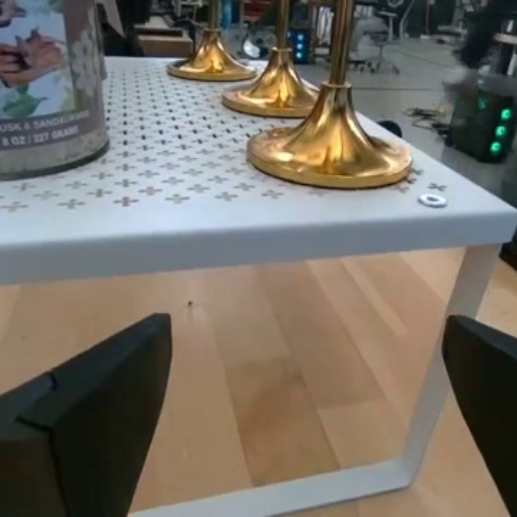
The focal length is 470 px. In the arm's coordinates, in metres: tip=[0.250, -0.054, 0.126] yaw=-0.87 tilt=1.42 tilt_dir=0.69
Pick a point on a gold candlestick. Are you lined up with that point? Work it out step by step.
Gold candlestick: at (320, 152)
Spot straight below the gripper: below the image
Error right in the image ≈ 0.006 m
Error up in the image ≈ 0.079 m
Image right, in the arm's axes = (cos(yaw), sin(yaw)) = (cos(-0.87), sin(-0.87)) = (0.645, -0.764)
Image up, in the arm's axes = (-sin(yaw), cos(yaw)) = (0.764, 0.645)
Move = error right × image right + error up × image up = 0.006 × (0.645, -0.764) + 0.079 × (0.764, 0.645) = (0.064, 0.046) m
Goal = tip + move = (0.250, -0.054) + (0.064, 0.046) = (0.314, -0.008) m
Distance to move = √(0.064² + 0.046²) = 0.079 m
Lined up (within 0.02 m)? 0.079 ≥ 0.02, so no
